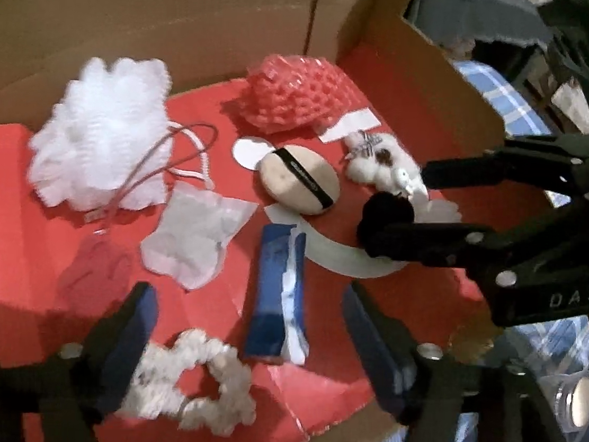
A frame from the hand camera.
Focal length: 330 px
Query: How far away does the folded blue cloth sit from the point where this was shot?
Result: 16.3 cm.
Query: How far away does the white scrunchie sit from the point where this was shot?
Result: 15.2 cm.
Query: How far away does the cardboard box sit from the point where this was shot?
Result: 17.4 cm.
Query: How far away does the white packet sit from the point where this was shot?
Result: 18.1 cm.
